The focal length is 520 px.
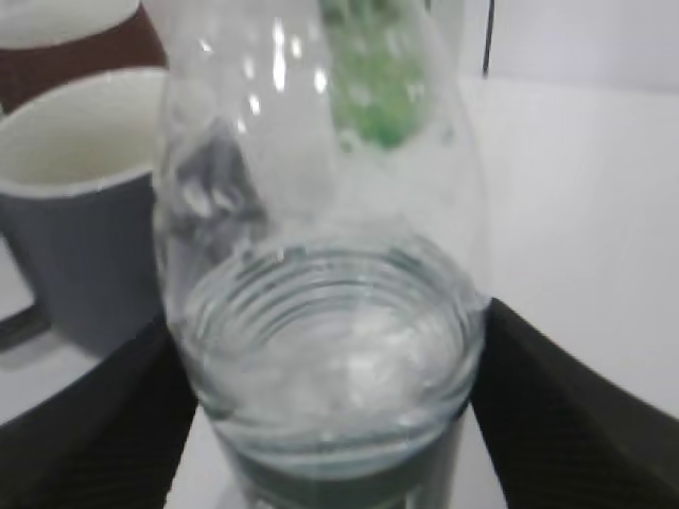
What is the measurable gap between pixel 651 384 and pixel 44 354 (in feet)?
0.693

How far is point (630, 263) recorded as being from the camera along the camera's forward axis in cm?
20.7

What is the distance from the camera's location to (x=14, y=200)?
14.3 centimetres

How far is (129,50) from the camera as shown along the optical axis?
258 millimetres

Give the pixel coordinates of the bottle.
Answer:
(319, 266)

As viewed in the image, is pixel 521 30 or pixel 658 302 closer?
pixel 658 302

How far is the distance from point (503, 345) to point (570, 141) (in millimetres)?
217

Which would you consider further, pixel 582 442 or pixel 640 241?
pixel 640 241

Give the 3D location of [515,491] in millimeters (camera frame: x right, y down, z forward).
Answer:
(32, 48, 98)

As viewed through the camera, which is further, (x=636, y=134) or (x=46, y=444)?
(x=636, y=134)

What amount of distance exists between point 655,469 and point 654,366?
5.12 inches

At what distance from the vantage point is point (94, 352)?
0.621ft

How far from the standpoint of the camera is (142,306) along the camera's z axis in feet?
0.580

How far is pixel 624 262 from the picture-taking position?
20.8 centimetres

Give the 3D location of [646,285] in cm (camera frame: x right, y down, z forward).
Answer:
(11.5, 1.9, 19.8)

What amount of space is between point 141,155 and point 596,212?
197 millimetres

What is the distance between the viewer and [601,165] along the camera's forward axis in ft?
0.855

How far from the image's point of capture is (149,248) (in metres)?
0.167
